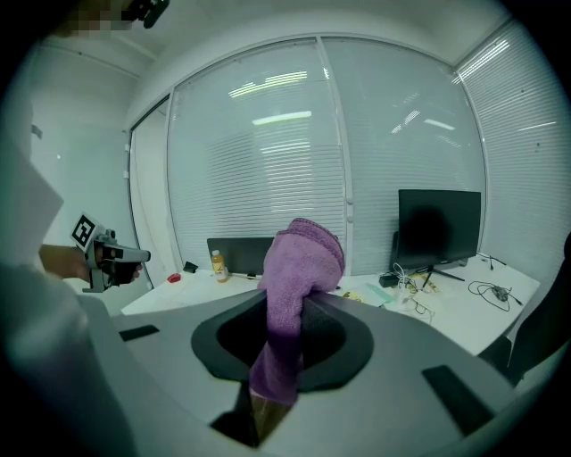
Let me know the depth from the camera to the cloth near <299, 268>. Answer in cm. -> Approximately 9.2 cm
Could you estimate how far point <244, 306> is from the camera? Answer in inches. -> Approximately 2.9 in
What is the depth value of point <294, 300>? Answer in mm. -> Approximately 82 mm
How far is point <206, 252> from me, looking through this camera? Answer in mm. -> Approximately 870 mm
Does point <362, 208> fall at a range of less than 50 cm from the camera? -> No
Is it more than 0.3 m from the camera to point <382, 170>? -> Yes
